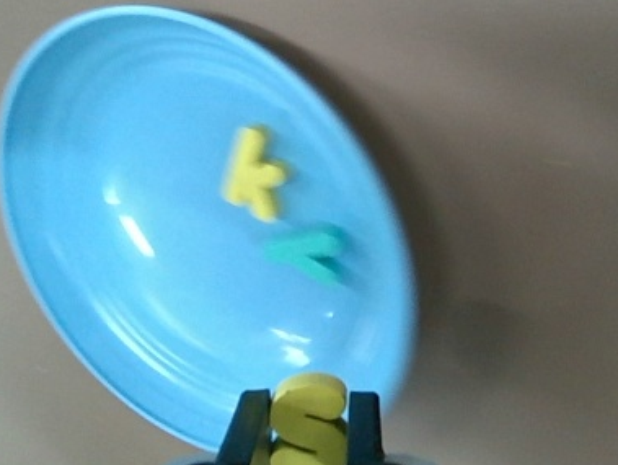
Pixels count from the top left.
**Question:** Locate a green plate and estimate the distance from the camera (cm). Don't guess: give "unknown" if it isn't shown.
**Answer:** unknown

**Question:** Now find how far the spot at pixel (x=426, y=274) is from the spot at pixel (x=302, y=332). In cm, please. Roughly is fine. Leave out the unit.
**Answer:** 6

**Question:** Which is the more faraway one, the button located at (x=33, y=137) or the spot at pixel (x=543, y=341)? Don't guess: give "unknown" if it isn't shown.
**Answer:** unknown

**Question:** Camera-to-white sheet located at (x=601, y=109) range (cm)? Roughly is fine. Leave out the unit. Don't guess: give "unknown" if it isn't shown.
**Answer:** unknown

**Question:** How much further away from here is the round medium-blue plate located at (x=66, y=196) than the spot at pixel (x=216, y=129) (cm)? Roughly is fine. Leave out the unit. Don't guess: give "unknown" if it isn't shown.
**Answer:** 5

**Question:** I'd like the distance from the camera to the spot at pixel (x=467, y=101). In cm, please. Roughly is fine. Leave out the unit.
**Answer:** 20

